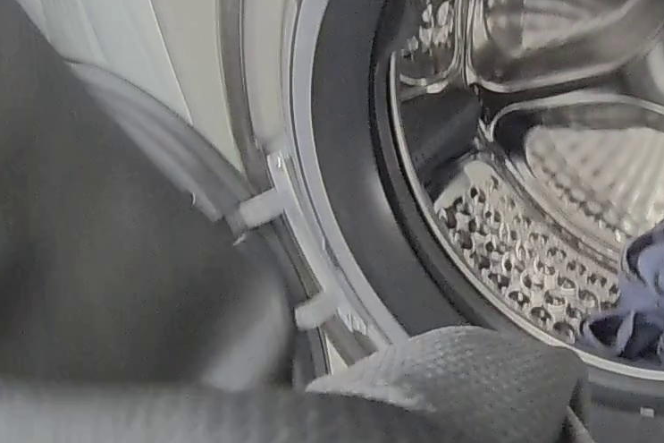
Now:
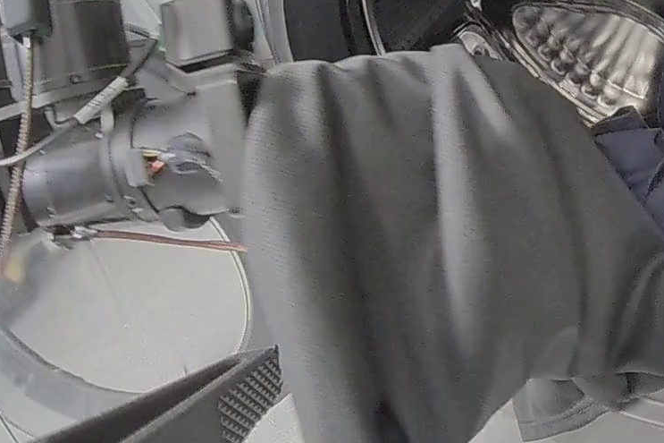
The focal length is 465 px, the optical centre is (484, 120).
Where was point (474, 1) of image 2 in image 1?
[484, 129]
